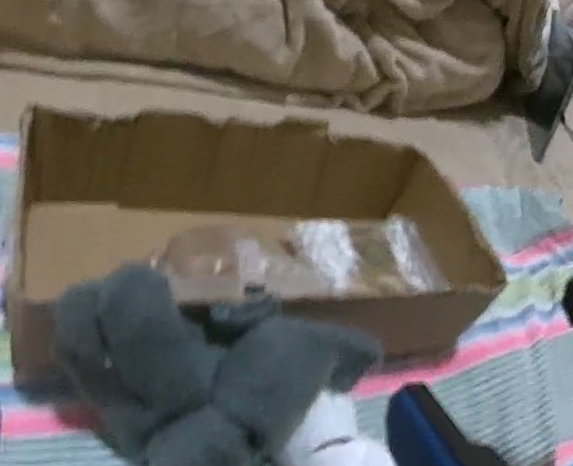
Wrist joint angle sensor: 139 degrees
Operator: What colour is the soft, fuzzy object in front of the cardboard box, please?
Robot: Dark grey
Operator: what depth is the spot at pixel (338, 457) at
Report lengths in mm. No need to be exact.
Robot: 225
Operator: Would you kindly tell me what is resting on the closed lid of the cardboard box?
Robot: The cardboard box has no closed lid; it is open at the top, with wrapped items inside it.
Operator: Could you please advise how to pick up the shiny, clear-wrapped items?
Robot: Grip them gently from above, as the shiny wrapping may be slippery or crinkle.
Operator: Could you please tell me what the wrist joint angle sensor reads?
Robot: The wrist joint angle sensor reads 139 degrees.
